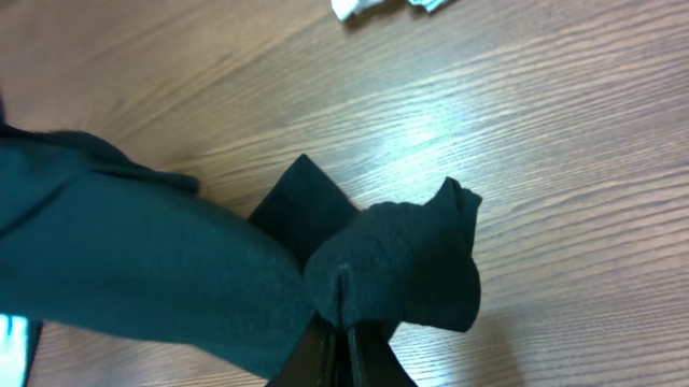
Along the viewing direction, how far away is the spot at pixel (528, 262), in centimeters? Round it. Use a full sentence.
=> Seen from the camera, the spot at pixel (528, 262) lies at a depth of 35 centimeters.
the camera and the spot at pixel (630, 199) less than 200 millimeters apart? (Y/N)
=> N
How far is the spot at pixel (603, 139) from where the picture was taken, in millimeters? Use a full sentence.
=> The camera sees the spot at pixel (603, 139) at a depth of 339 millimeters.
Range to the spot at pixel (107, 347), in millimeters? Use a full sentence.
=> Measured from the camera, the spot at pixel (107, 347) is 492 millimeters away.
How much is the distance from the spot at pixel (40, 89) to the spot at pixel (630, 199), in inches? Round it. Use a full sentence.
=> Taking depth into account, the spot at pixel (40, 89) and the spot at pixel (630, 199) are 32 inches apart.
